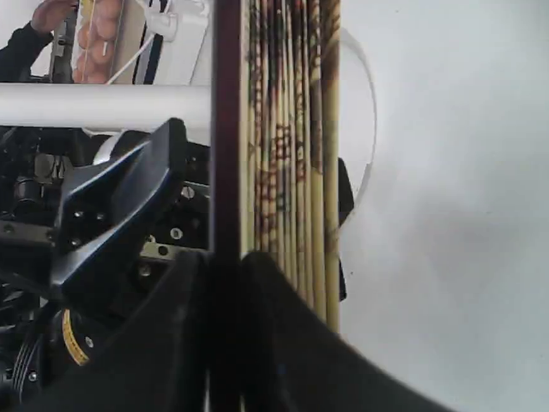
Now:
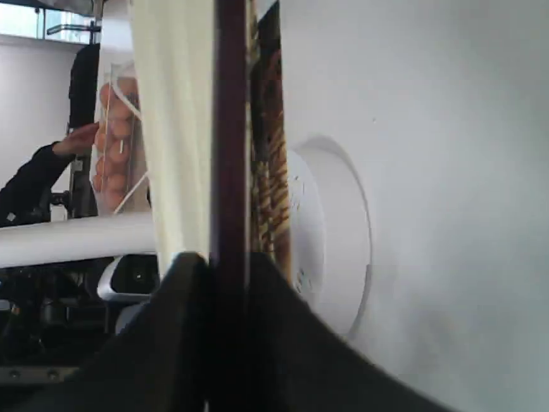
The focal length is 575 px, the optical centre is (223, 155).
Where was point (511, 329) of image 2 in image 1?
[518, 241]
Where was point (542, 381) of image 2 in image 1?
[544, 295]
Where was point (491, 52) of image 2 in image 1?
out of view
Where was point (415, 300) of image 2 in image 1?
[413, 205]
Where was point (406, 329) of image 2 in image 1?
[399, 233]
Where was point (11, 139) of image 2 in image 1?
out of view
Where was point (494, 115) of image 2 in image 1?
[544, 11]
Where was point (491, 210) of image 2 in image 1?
[520, 115]
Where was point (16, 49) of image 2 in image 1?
out of view
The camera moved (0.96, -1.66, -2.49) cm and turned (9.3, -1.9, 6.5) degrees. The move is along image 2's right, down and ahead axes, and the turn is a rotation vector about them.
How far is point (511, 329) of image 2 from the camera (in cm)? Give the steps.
Match in image 1: (518, 241)
Lens distortion: small
Without the rotation = (518, 241) rotated by (-9.3, 1.9, -6.5) degrees = (567, 304)
Disparity in x = 567 - 511 = 56 px
Pixels from centre = 567 - 223 = 344 px
Depth = (focal length * move right - pixels from centre * move ahead) / disparity = (575 * 0.96 - 344 * (-2.49)) / 56 = (552 - (-856.56)) / 56 = 1408.56 / 56 = 25.2 cm
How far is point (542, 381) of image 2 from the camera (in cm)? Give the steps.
Match in image 1: (544, 295)
Lens distortion: small
Without the rotation = (544, 295) rotated by (-9.3, 1.9, -6.5) degrees = (607, 361)
Disparity in x = 607 - 542 = 65 px
Pixels from centre = 607 - 223 = 384 px
Depth = (focal length * move right - pixels from centre * move ahead) / disparity = (575 * 0.96 - 384 * (-2.49)) / 65 = (552 - (-956.16)) / 65 = 1508.16 / 65 = 23.2 cm
